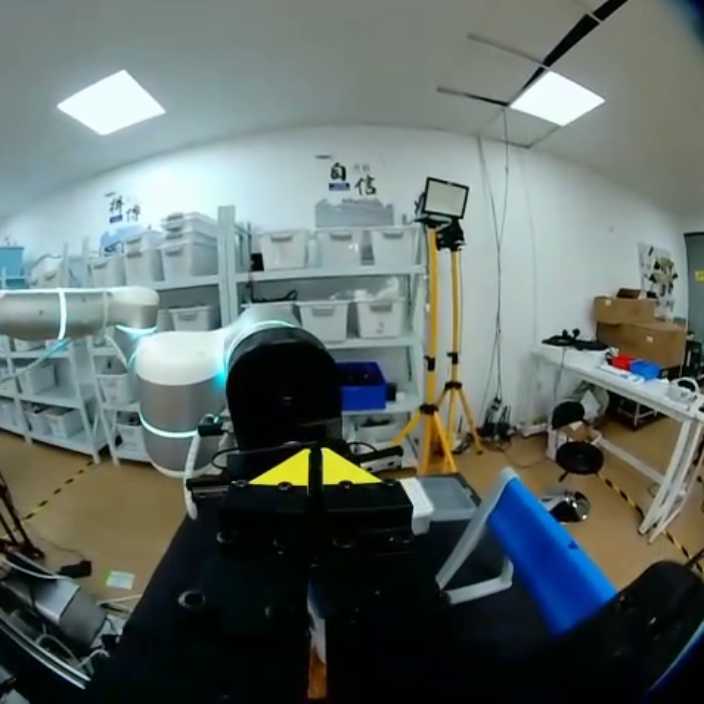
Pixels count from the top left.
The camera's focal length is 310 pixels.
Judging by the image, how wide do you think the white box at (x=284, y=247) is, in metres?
Probably around 0.257 m.
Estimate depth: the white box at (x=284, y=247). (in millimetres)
The white box at (x=284, y=247) sits about 1727 mm away.
